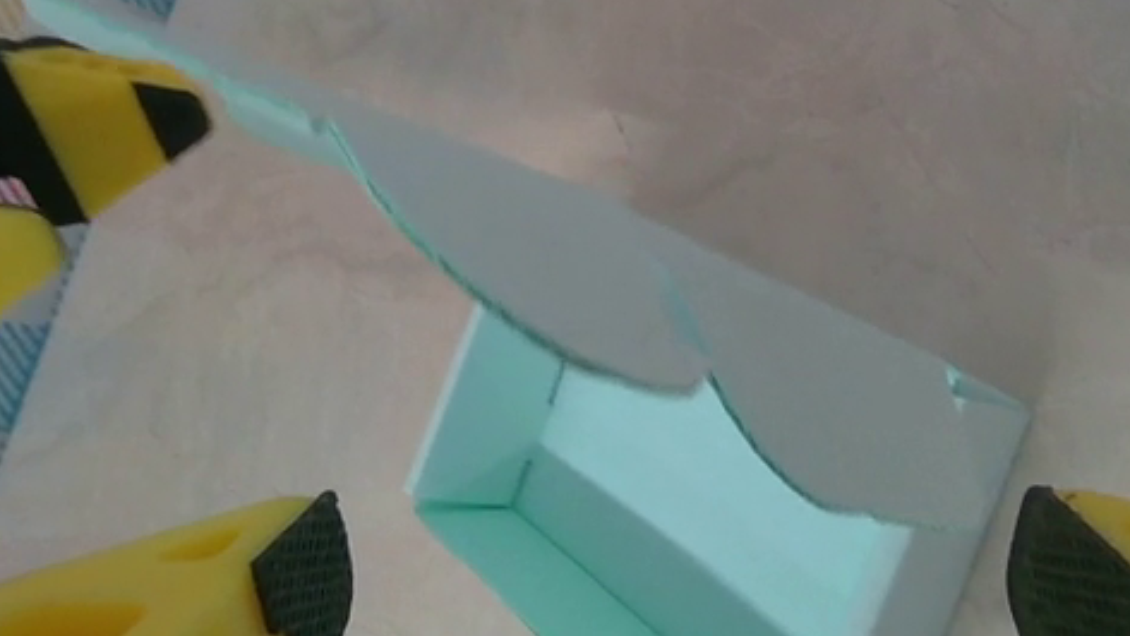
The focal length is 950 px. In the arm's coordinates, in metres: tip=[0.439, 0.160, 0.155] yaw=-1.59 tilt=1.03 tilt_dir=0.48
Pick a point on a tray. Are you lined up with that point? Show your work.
Tray: at (675, 558)
Where the gripper would land if lowered straight down: (1101, 556)
Error right in the image ≈ -0.115 m
Error up in the image ≈ 0.002 m
Image right, in the arm's axes = (cos(yaw), sin(yaw)) = (cos(-1.59), sin(-1.59)) = (-0.019, -1.000)
Image up, in the arm's axes = (-sin(yaw), cos(yaw)) = (1.000, -0.019)
Move = error right × image right + error up × image up = -0.115 × (-0.019, -1.000) + 0.002 × (1.000, -0.019) = (0.004, 0.115) m
New position = tip + move = (0.439, 0.160) + (0.004, 0.115) = (0.443, 0.275) m
Distance to move = √(0.004² + 0.115²) = 0.115 m
Lined up (within 0.02 m)? 0.115 ≥ 0.02, so no
